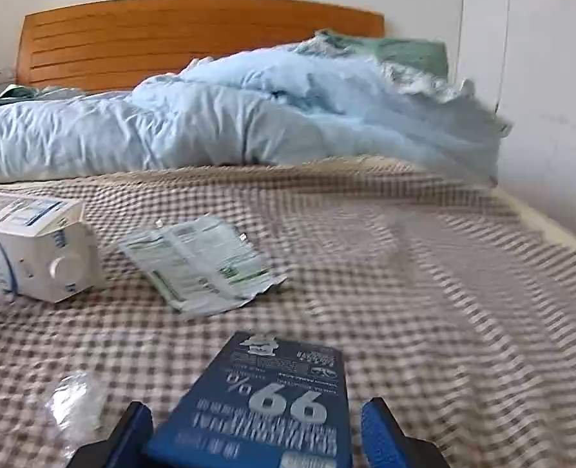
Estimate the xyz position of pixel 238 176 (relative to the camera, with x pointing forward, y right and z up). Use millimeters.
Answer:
(622, -76, 92)

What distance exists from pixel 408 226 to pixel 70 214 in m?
0.438

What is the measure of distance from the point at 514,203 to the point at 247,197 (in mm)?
557

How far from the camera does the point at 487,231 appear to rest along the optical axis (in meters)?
0.576

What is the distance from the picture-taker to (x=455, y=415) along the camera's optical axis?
0.736 ft

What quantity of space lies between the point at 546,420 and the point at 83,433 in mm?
298

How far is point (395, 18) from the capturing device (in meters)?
1.770

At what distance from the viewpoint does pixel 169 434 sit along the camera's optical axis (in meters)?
0.087

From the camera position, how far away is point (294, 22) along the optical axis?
5.528 feet

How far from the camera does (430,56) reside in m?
0.708

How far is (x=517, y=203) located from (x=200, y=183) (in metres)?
0.649

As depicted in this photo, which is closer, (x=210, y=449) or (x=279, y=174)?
(x=210, y=449)

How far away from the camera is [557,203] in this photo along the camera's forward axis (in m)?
1.199

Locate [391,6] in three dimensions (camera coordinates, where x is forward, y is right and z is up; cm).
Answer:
(174.2, 53.4, 118.2)

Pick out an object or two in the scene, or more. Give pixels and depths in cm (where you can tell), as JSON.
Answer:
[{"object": "carton", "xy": [17, 244], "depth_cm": 27.5}, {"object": "dark blue pet-supplement box", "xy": [261, 444]}]

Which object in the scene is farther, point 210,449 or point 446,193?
point 446,193

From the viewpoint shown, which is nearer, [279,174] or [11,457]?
[11,457]

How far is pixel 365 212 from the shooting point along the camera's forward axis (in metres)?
0.593
